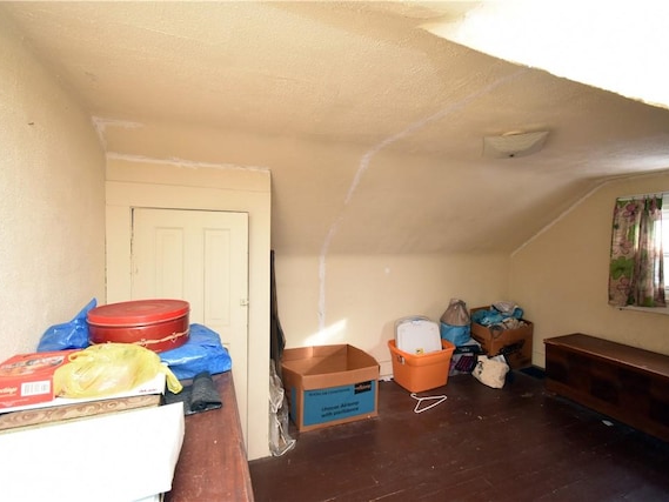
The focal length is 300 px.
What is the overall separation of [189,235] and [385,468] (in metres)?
1.82

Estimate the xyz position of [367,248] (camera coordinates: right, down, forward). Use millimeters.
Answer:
(321, -24, 2851)

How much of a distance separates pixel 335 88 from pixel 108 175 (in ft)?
4.15

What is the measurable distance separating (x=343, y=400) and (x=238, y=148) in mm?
1930

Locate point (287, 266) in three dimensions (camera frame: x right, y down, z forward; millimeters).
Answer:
(-424, 138, 2706)

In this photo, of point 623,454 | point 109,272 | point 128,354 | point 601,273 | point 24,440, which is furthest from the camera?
point 601,273

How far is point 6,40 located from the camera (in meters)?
0.80

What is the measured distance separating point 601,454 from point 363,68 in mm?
2741

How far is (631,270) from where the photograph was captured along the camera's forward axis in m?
2.43

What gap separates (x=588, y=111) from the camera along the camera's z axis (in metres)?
1.32

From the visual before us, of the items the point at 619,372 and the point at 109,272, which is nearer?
the point at 109,272

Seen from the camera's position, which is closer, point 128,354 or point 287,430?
point 128,354

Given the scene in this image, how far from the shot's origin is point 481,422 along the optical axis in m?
2.27

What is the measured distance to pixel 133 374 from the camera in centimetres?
75

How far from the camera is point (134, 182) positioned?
1604 mm

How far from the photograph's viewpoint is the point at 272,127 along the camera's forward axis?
1.49 metres

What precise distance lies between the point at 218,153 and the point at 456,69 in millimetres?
1258

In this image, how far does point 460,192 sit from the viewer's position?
237cm

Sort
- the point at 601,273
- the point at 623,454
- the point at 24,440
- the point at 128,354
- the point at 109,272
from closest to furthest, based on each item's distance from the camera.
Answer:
the point at 24,440, the point at 128,354, the point at 109,272, the point at 623,454, the point at 601,273

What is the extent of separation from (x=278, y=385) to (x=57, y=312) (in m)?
1.42

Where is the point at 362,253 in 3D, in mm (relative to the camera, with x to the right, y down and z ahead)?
(281, 22, 2913)

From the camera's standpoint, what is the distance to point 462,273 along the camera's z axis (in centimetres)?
343

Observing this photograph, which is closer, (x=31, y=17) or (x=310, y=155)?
(x=31, y=17)
